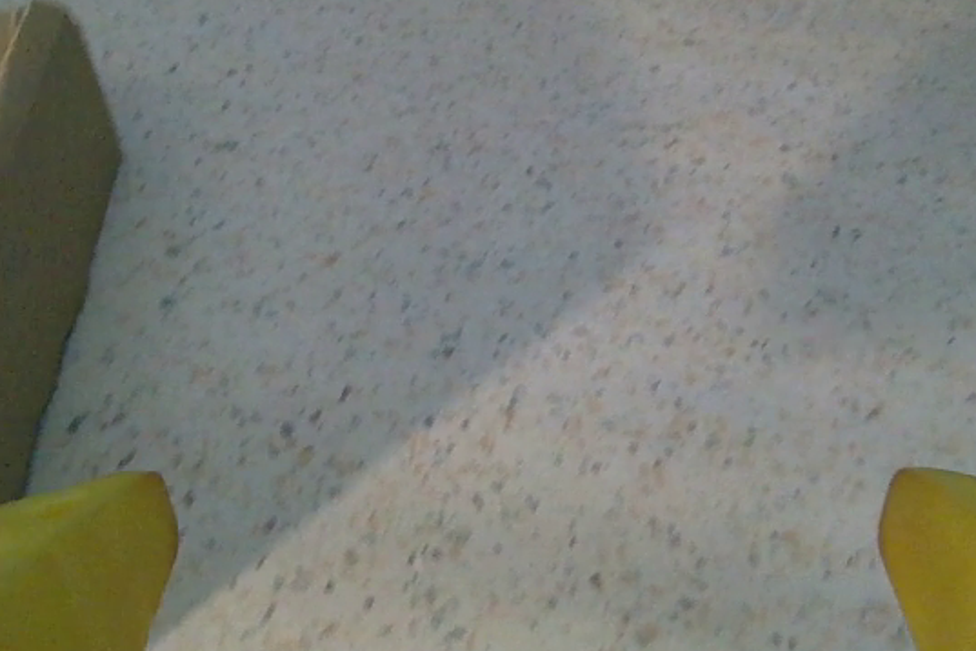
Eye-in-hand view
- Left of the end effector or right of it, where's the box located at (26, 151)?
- left
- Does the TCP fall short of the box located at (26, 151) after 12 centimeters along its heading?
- no
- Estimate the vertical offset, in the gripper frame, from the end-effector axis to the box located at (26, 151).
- 2.1 centimeters up
